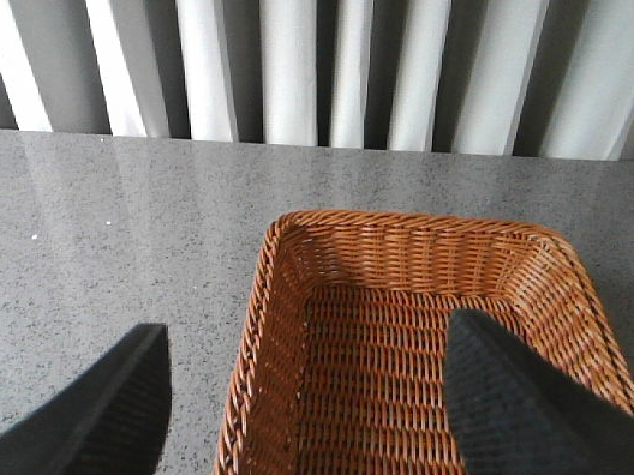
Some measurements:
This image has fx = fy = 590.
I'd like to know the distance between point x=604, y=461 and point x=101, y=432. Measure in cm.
About 6.2 cm
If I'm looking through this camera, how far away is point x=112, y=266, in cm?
About 53.7 cm
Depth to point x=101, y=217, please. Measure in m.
About 0.590 m
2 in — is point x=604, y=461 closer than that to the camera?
No
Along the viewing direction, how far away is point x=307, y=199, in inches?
About 24.5 in
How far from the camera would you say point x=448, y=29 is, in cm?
About 62.8 cm
